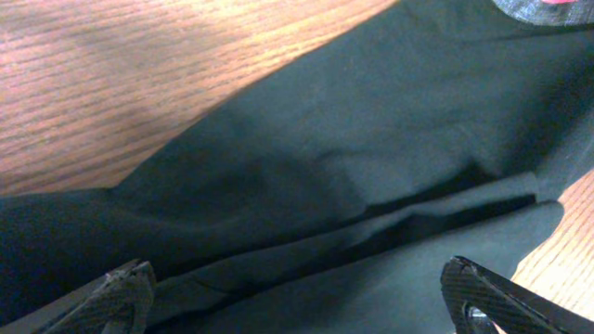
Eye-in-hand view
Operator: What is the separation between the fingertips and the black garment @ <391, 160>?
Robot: 12.5 cm.
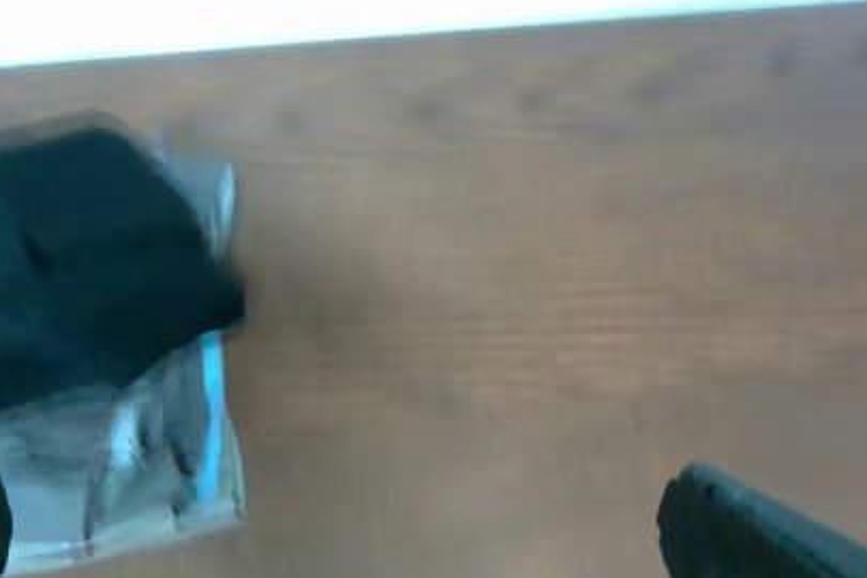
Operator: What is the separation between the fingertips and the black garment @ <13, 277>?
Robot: 26.6 cm.
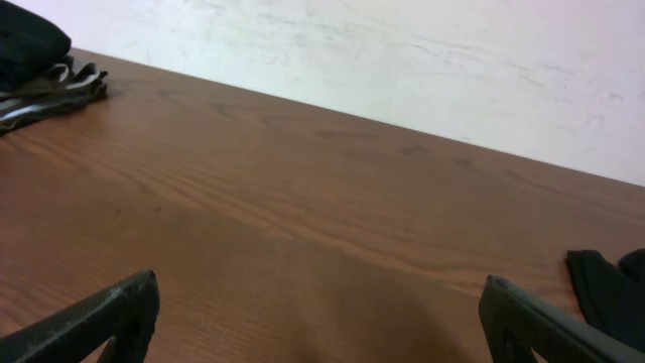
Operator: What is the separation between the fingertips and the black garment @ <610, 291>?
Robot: 37.6 cm.
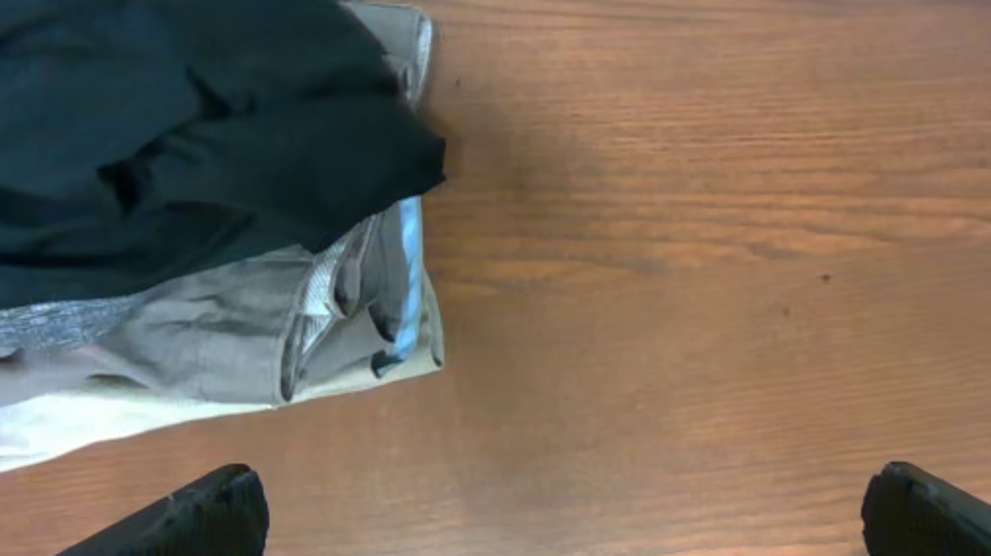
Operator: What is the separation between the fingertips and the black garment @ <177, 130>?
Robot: 24.5 cm.
